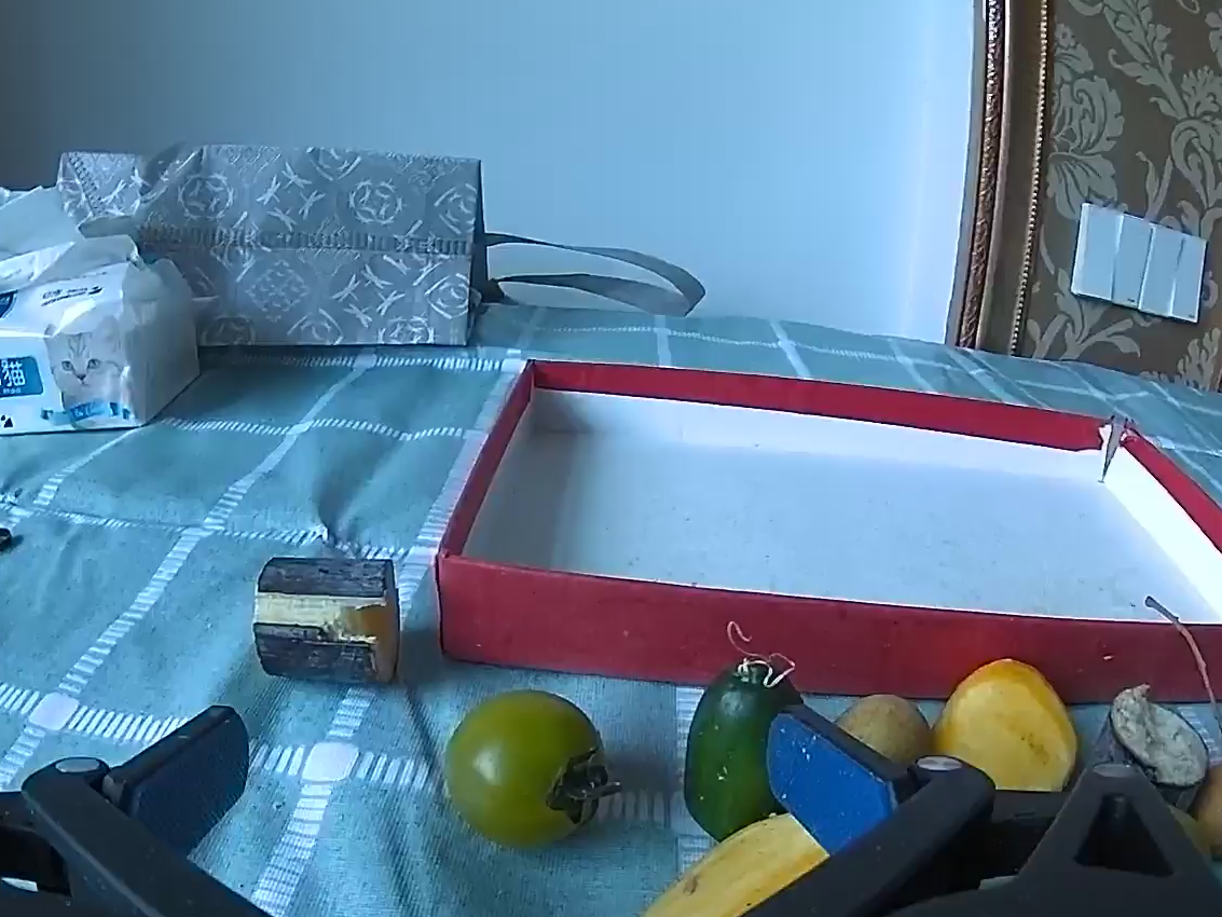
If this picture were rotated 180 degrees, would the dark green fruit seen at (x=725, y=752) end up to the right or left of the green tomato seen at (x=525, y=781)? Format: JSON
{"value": "left"}

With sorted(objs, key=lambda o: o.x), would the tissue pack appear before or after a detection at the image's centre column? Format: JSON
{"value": "before"}

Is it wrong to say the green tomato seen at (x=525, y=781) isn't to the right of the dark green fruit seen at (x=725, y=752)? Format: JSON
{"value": "no"}

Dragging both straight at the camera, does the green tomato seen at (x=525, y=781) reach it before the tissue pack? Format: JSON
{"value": "yes"}

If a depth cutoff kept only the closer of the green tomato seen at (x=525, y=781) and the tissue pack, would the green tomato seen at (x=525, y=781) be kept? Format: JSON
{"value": "yes"}

